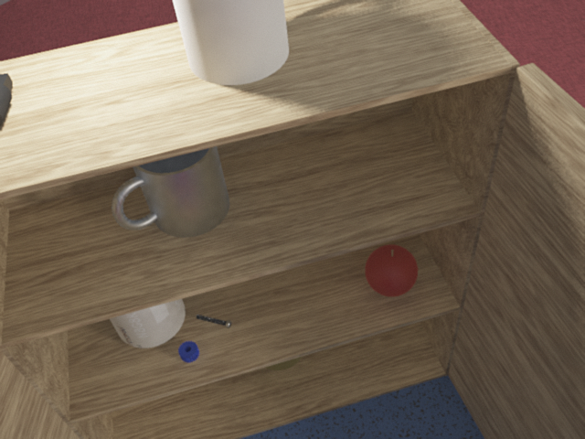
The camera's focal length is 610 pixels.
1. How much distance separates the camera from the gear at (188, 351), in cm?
~70.6 centimetres.
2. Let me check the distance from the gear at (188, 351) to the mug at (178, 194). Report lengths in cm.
~23.3 centimetres.
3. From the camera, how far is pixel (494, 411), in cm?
~72.1 centimetres.
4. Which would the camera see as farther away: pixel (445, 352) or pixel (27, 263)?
Pixel (445, 352).
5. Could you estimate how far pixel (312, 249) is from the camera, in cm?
~57.7 centimetres.
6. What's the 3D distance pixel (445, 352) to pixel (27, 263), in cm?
~53.3 centimetres.
